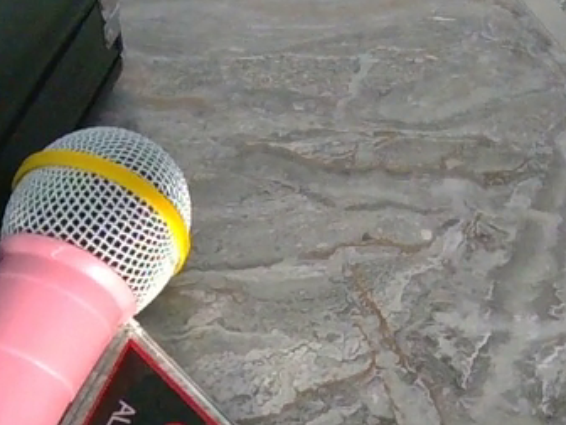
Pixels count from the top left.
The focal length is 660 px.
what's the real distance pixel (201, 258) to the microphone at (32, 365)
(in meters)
0.077 m

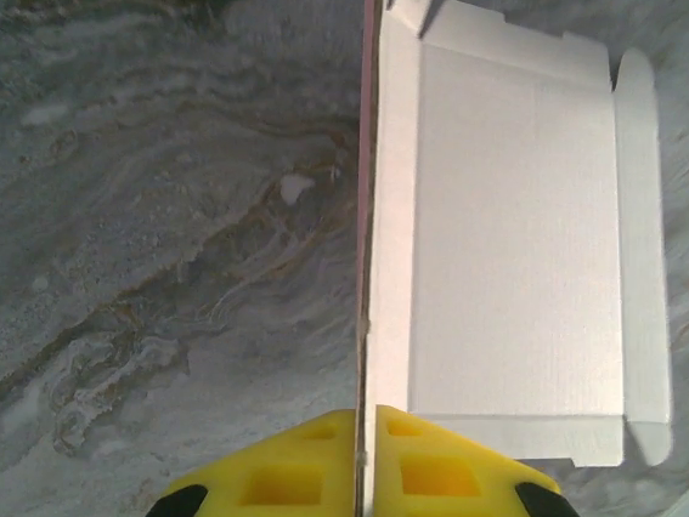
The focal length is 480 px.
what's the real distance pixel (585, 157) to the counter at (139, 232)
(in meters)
0.279 m

